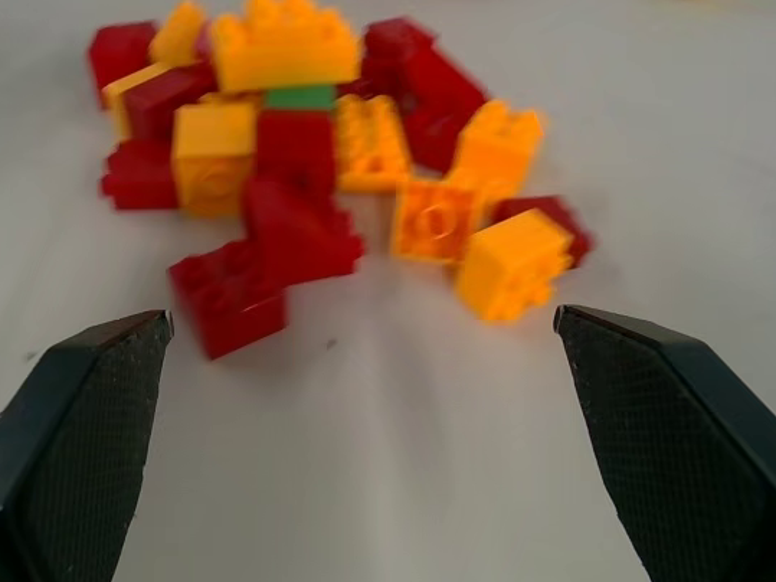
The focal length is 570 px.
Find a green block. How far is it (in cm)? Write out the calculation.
Location: (310, 95)
Edges: (265, 97), (334, 97)
Size in pixels = 334 - 265 = 69 px
Actual size ≈ 2.9 cm
Depth = focal length * actual size / size in pixels = 570 * 2.9 / 69 = 24.0 cm
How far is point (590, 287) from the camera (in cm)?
21.3
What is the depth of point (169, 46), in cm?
27.3
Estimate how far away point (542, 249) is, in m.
0.187
